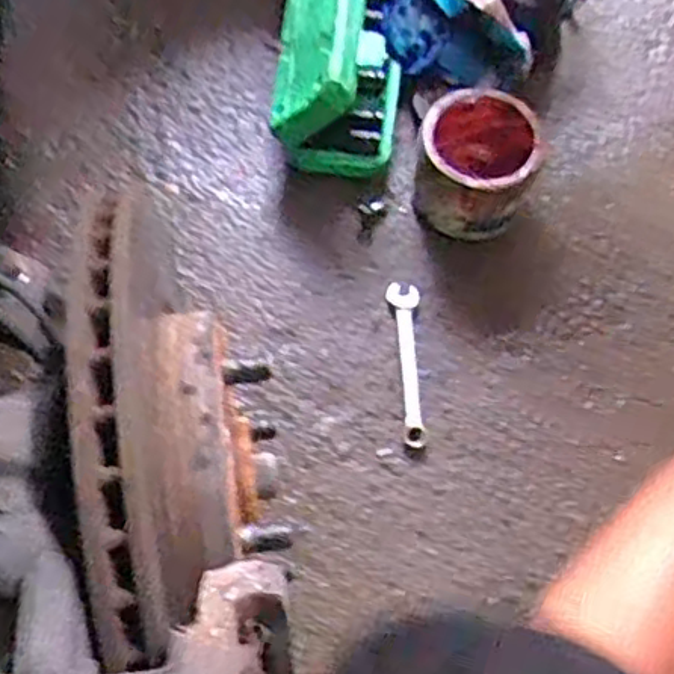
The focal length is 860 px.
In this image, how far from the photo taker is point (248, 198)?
2.617 ft

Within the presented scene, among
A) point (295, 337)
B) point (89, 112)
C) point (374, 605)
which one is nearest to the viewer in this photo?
point (374, 605)

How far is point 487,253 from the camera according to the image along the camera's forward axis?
30.64 inches

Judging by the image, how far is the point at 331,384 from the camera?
0.720m

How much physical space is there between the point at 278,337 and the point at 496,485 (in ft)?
0.723

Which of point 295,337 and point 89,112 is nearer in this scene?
point 295,337

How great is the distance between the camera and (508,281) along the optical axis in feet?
2.528

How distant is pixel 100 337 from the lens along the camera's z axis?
26.3 centimetres

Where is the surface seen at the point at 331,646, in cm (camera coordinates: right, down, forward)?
(-0.4, 23.2, 62.8)

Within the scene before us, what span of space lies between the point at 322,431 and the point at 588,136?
394mm

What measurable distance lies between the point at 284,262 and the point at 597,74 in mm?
366

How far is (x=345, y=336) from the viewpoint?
73.9cm

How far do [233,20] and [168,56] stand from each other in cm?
7.3

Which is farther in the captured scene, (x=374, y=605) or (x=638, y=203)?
(x=638, y=203)

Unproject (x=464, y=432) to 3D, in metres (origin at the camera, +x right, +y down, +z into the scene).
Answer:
(0.105, 0.079, 0.706)

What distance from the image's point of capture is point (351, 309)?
0.752 metres

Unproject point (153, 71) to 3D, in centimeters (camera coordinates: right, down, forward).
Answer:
(-17.2, -24.7, 84.0)

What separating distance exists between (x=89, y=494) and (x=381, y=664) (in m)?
0.097

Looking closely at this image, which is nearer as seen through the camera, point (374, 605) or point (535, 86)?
point (374, 605)

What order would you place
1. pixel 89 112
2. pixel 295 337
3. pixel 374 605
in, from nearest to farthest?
pixel 374 605
pixel 295 337
pixel 89 112

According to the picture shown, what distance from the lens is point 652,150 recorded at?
85.0cm

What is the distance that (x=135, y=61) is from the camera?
2.745ft

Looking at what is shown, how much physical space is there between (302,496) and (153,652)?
427 mm
